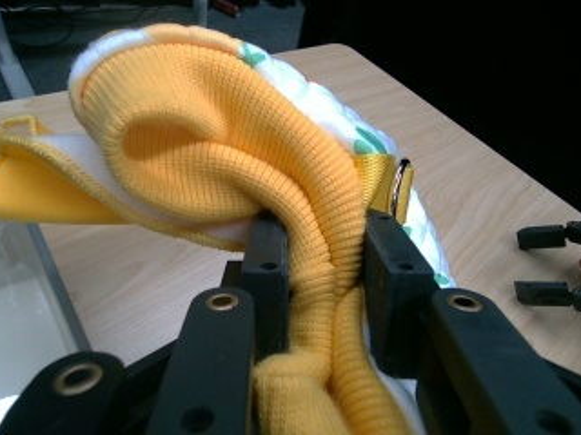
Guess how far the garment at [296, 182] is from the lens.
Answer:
94 mm
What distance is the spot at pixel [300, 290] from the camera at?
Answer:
89 mm
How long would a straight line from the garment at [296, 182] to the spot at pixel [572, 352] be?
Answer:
361 mm
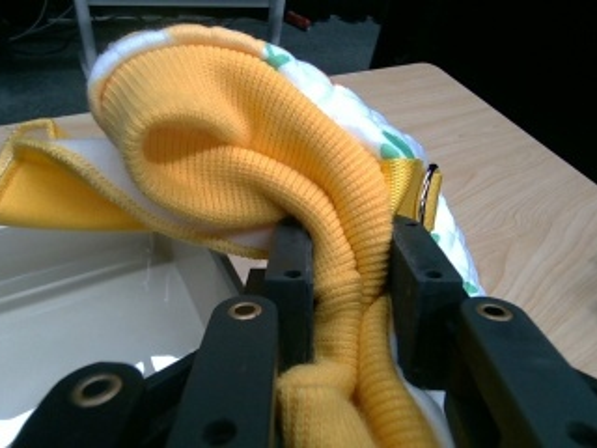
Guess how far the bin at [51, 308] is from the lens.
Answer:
274 mm
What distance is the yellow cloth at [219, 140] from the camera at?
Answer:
91 mm
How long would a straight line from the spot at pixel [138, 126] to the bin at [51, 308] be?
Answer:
245 mm
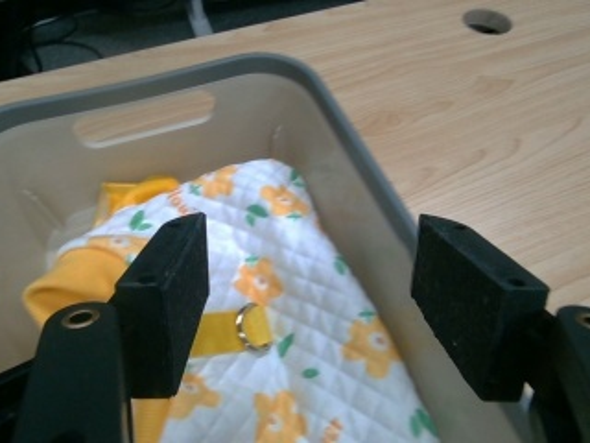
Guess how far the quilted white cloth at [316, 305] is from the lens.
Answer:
203 mm
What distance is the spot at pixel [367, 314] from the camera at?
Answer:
199 mm
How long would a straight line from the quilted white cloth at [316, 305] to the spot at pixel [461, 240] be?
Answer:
124 mm
